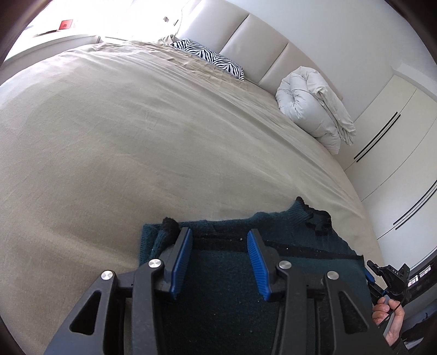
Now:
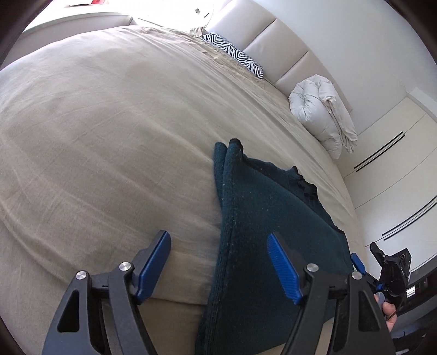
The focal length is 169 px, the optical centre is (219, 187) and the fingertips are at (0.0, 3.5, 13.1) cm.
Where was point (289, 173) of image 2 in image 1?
[294, 214]
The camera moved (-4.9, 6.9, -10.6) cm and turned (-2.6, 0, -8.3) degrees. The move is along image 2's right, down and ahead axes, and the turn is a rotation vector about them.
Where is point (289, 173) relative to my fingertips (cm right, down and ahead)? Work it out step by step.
In image 1: (294, 214)
Lens distortion: too large to triangulate
Depth ~ 31.5 cm
Right of the camera ~ 14.2 cm
Down from the camera ~ -2.8 cm
From the fingertips = (right, down, depth) - fingertips = (14.2, -2.8, 31.5) - (0.0, 3.5, 13.1) = (14.2, -6.3, 18.4) cm
Between the fingers? no
